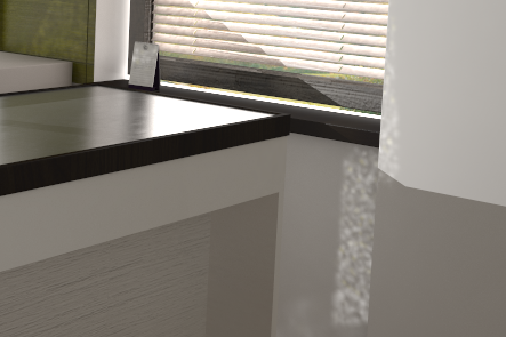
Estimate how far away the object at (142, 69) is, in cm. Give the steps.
Endpoints: (144, 42), (144, 88)
True size ≈ 16.7 cm
Size in the image = 88 - 42 = 46 px
Focal length ≈ 1010 px
Distance from the camera = focal length * true size / size in the image = 1010 * 16.7 / 46 = 366.7 cm
